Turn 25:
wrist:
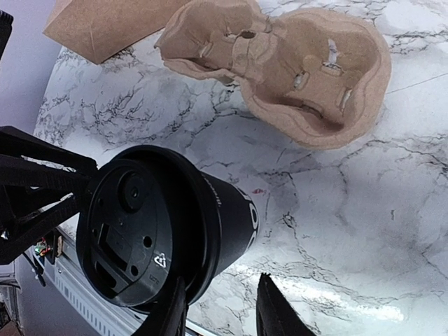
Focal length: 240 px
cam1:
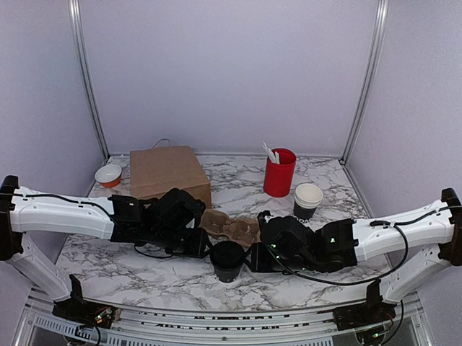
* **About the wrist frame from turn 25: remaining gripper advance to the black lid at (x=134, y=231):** 1.5 cm
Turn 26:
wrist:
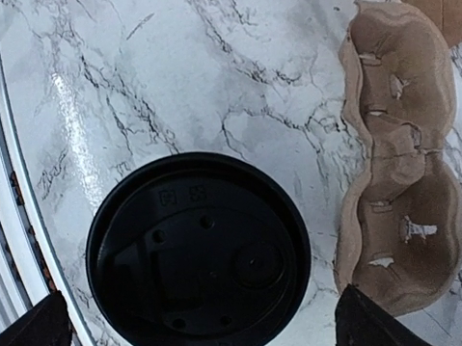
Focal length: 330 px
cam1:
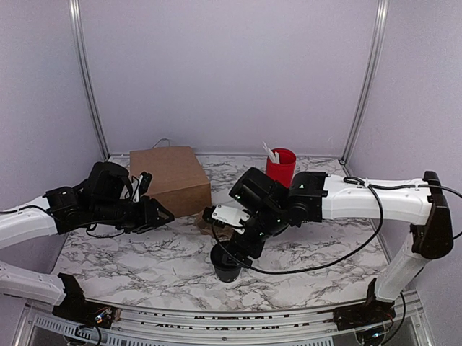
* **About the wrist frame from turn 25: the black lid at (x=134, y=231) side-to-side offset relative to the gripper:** left: 3.8 cm
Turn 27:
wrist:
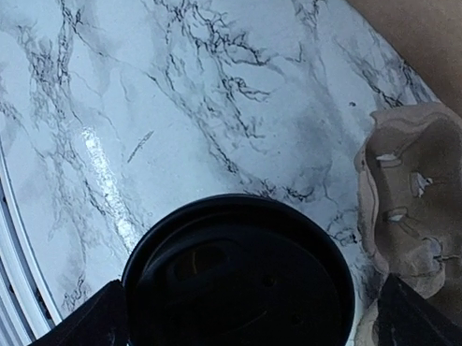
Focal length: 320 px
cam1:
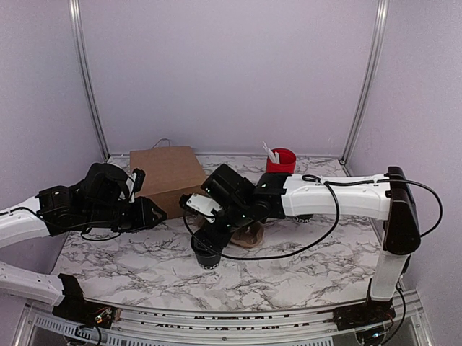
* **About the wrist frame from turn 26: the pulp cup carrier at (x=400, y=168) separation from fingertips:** 16.4 cm
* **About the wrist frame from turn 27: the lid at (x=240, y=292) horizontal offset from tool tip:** left: 0.4 cm
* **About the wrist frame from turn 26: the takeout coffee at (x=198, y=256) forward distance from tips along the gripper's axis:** 2.2 cm
